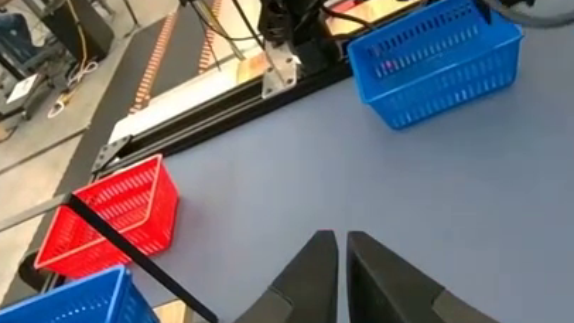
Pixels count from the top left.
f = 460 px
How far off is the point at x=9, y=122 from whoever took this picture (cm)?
434.1cm
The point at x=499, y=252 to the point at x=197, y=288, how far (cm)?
28.5cm
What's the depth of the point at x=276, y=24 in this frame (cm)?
55.0cm
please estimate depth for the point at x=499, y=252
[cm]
33.6cm
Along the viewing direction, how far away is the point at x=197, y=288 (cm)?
46.1cm
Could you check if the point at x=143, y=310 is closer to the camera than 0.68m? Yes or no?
Yes
